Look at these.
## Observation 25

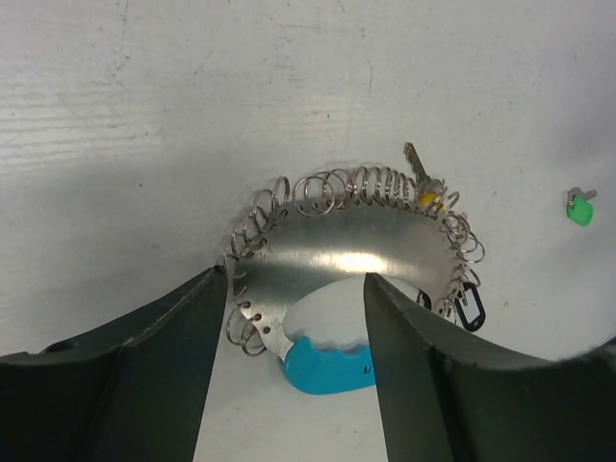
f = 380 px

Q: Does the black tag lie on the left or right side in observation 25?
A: right
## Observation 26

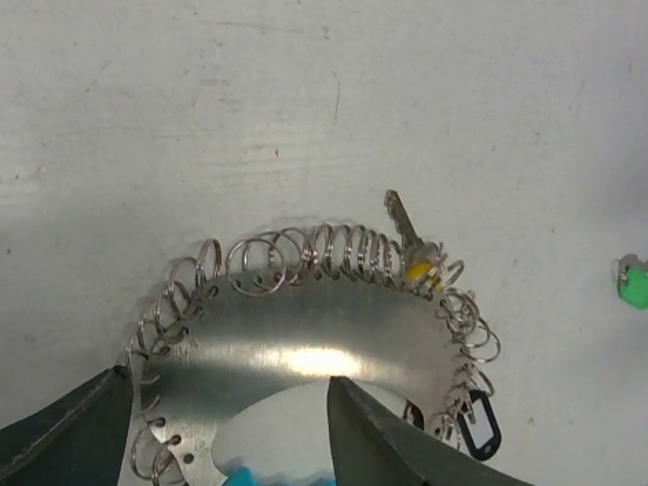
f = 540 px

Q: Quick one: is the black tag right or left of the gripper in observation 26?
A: right
